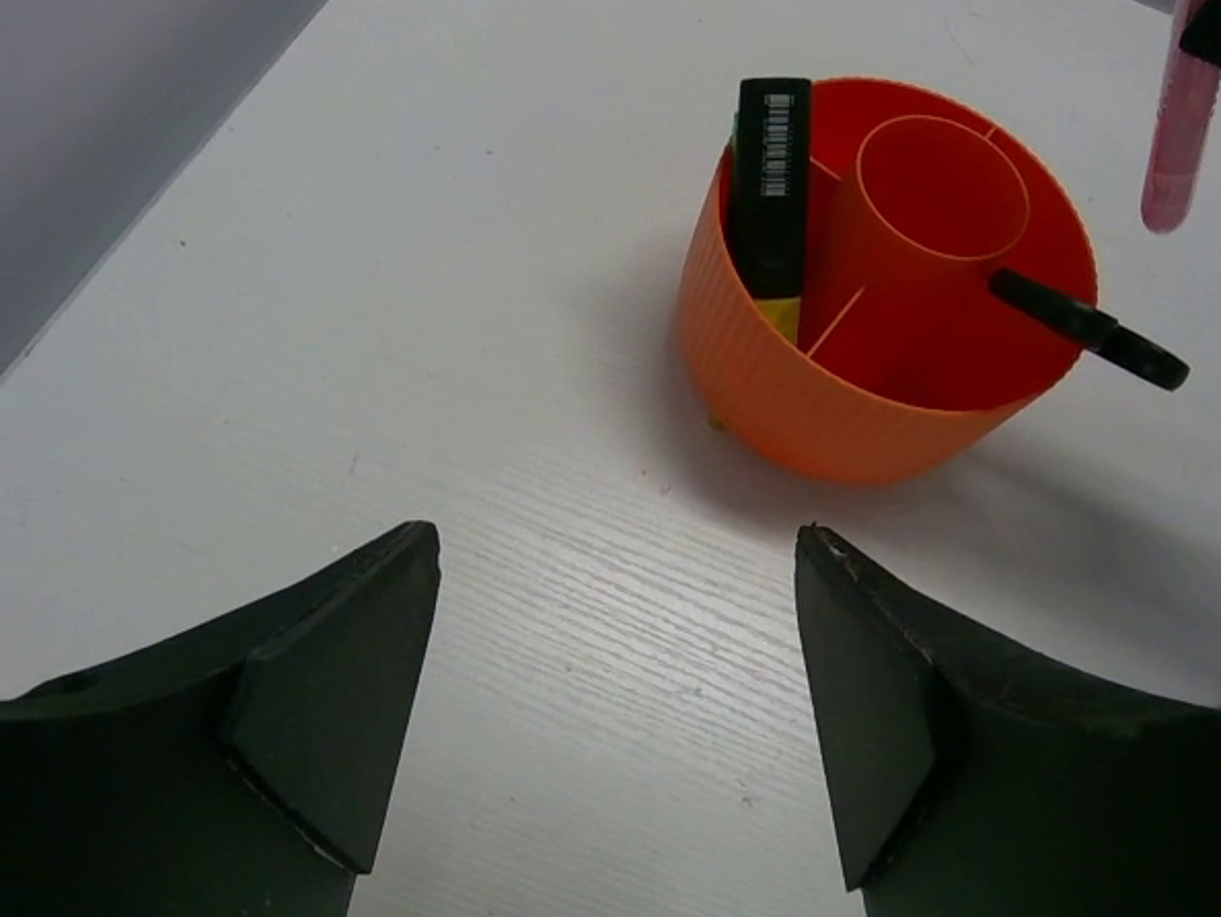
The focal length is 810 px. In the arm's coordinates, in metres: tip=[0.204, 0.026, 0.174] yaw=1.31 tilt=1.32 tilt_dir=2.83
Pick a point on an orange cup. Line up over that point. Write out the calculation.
Orange cup: pixel (930, 210)
Where the gripper would land: (540, 681)
Gap right in the image ≈ 0.129 m
Gap up in the image ≈ 0.161 m
Image right, in the arm's axes = (cos(yaw), sin(yaw)) = (cos(1.31), sin(1.31)) = (0.258, 0.966)
Image up, in the arm's axes = (-sin(yaw), cos(yaw)) = (-0.966, 0.258)
Move = gap right × image right + gap up × image up = 0.129 × (0.258, 0.966) + 0.161 × (-0.966, 0.258) = (-0.122, 0.166) m
Goal = tip + move = (0.204, 0.026) + (-0.122, 0.166) = (0.082, 0.192) m
Length of the move = √((-0.122)² + 0.166²) = 0.206 m
Lined up already (within 0.02 m)? 0.206 ≥ 0.02, so no
